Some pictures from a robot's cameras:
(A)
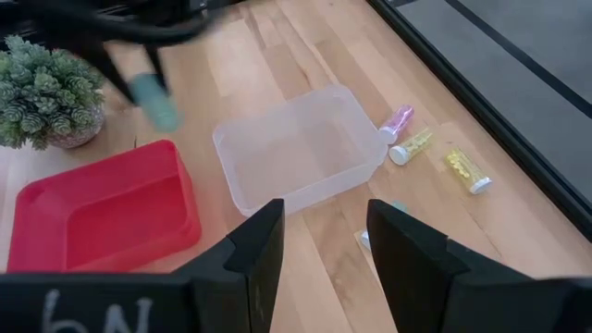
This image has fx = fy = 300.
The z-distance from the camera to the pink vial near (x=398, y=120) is 42 cm.
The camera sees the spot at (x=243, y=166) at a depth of 41 cm.
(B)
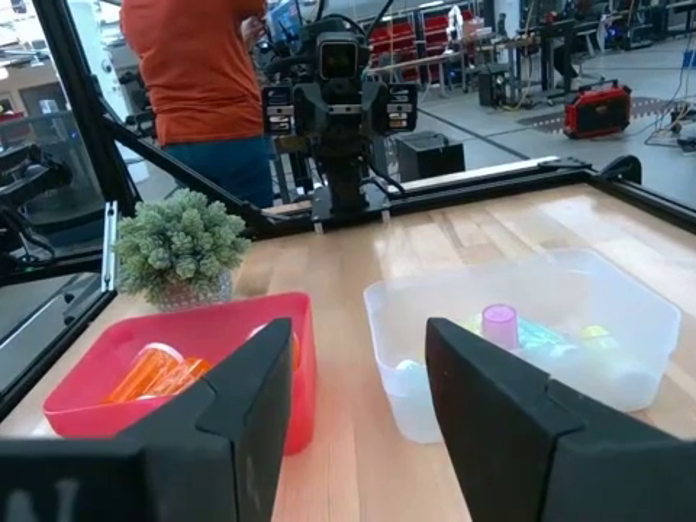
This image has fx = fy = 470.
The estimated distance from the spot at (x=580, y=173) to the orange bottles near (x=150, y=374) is 67 cm.
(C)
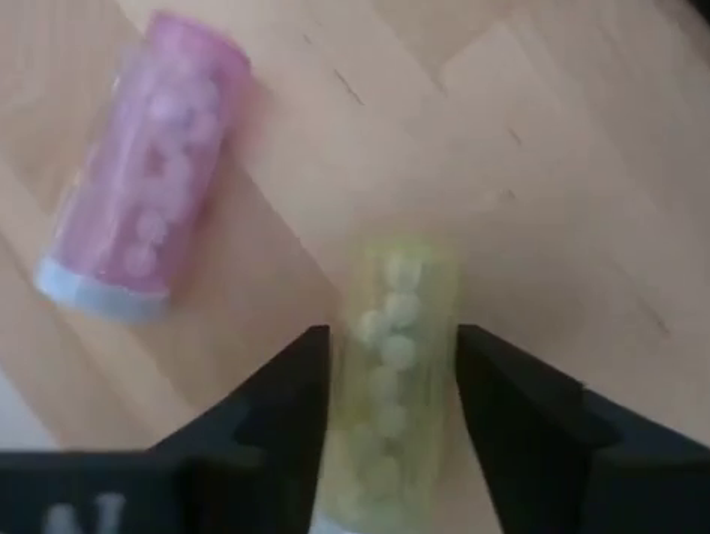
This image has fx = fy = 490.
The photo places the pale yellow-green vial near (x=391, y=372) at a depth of 10 cm.
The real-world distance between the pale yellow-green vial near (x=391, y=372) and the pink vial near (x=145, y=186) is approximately 6 cm.
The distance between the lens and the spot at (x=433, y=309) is 10 cm.
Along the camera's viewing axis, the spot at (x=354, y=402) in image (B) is 36 cm out.
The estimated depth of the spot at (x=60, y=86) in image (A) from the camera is 36 cm.
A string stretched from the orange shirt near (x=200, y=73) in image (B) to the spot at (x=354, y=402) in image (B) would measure 110 cm.
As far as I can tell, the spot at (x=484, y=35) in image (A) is 184 cm from the camera.
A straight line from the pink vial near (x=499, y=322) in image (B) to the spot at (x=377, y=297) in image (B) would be 11 cm long.
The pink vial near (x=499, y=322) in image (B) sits 32 cm from the camera.
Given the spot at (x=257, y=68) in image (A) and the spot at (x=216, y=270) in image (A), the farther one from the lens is the spot at (x=257, y=68) in image (A).
